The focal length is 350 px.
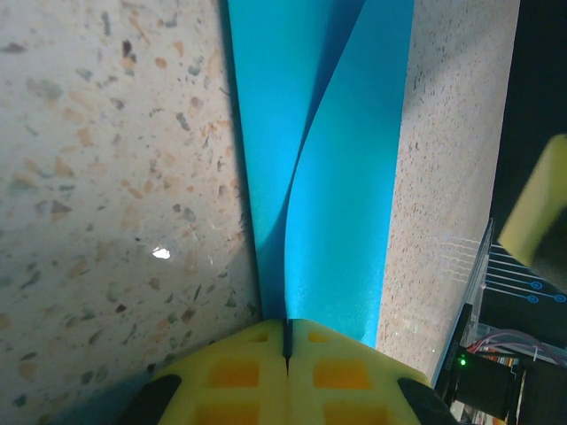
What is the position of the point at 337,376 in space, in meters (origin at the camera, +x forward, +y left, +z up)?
(0.068, -0.011, -0.033)

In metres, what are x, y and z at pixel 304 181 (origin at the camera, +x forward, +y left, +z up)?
(0.091, -0.005, 0.008)

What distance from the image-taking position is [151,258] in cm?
6.2

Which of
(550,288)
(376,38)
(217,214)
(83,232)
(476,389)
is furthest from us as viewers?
(550,288)

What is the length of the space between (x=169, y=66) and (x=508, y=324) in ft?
2.88

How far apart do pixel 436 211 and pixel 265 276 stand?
7.64 inches

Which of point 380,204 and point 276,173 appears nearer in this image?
point 276,173

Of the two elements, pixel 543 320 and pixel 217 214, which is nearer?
pixel 217 214

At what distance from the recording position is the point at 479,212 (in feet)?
1.49

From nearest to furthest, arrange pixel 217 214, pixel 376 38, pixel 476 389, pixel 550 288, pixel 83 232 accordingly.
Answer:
1. pixel 83 232
2. pixel 217 214
3. pixel 376 38
4. pixel 476 389
5. pixel 550 288

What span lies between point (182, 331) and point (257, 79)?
5.5 centimetres

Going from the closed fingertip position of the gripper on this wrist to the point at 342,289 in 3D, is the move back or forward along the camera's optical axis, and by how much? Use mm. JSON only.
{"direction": "forward", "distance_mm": 23}

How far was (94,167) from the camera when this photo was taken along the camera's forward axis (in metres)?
0.05

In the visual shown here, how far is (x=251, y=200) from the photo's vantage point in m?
0.08

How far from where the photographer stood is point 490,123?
392 millimetres

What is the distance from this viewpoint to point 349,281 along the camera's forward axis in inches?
4.70

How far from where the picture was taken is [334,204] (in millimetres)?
103

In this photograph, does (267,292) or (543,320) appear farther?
(543,320)

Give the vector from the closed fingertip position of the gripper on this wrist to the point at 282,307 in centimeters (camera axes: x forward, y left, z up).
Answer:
(0.1, 0.2, 0.8)

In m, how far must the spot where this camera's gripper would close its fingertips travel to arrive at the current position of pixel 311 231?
0.03

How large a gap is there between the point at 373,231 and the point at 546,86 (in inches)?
21.64

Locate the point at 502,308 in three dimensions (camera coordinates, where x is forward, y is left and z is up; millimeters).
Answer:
(721, -464, -204)

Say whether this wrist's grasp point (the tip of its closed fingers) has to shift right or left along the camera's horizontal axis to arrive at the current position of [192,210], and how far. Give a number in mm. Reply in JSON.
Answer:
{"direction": "left", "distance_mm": 19}

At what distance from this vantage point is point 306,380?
62 millimetres

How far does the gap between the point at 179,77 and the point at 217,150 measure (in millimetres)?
16

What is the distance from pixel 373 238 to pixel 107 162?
0.322ft

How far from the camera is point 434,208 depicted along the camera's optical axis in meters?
0.24
